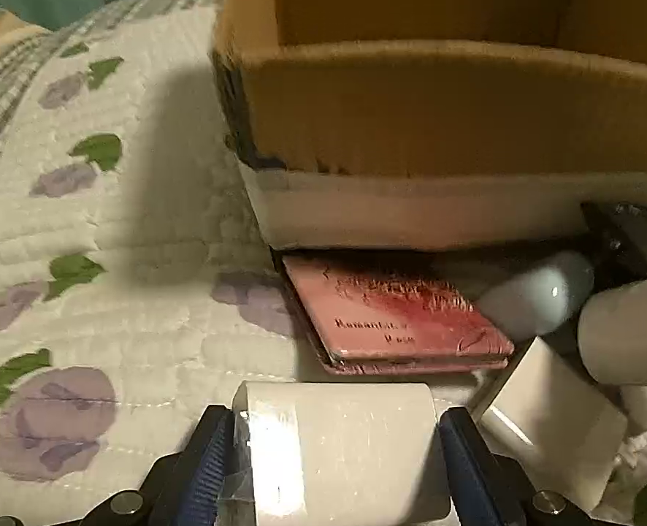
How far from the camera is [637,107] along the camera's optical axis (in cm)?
10.7

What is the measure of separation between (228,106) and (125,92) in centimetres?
21.4

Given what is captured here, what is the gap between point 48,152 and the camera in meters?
0.256

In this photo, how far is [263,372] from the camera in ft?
0.438

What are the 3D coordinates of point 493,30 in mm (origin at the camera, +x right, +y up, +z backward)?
(118, 167, -272)

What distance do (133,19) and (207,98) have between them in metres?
0.202

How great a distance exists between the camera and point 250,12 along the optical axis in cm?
14.9

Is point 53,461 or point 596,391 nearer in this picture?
point 53,461

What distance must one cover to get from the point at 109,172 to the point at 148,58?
0.389 ft

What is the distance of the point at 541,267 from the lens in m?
0.151

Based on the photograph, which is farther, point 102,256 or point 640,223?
point 102,256

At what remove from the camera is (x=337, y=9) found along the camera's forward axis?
0.257 m

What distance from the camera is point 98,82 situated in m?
0.287

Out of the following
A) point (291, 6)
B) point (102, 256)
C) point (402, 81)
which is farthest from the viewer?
point (291, 6)

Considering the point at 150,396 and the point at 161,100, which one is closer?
the point at 150,396

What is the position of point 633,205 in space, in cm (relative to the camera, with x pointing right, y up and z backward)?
(11.8, 2.5, -14.2)

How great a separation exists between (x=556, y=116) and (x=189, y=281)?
0.464 feet

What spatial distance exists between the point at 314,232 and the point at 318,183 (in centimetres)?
2.6

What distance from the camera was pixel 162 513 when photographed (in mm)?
69

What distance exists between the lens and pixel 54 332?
14.5cm

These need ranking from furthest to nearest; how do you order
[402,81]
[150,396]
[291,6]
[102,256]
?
[291,6]
[102,256]
[150,396]
[402,81]

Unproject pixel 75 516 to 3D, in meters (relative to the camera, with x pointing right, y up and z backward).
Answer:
(-0.068, -0.067, -0.093)

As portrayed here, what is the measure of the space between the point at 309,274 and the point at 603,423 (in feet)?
0.386
